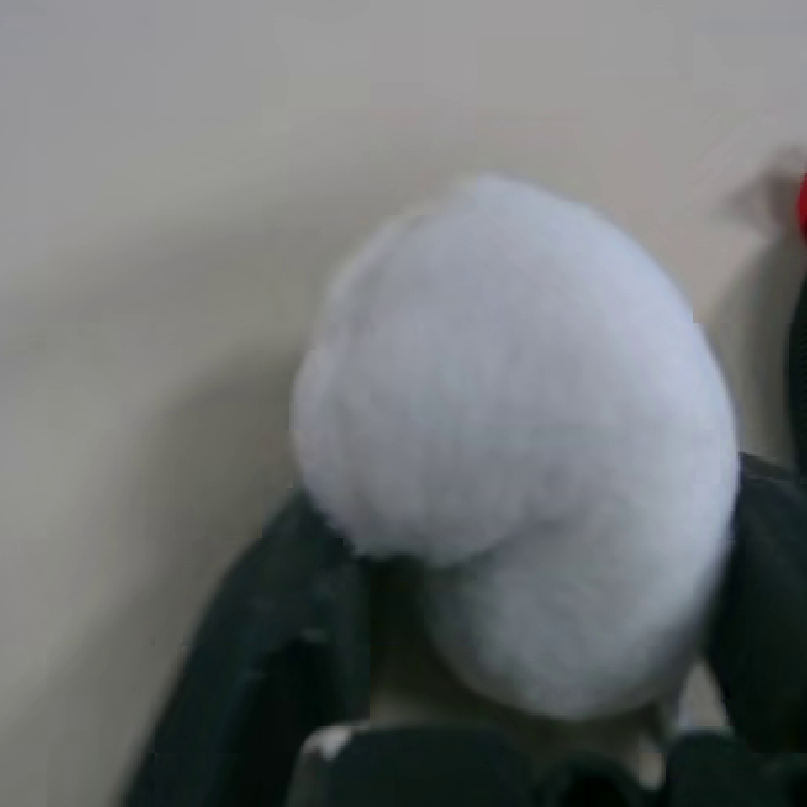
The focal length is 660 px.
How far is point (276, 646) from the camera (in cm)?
6.1
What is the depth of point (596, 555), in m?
0.07
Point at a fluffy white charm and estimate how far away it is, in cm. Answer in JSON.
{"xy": [511, 422], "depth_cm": 6.5}
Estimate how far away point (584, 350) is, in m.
0.07
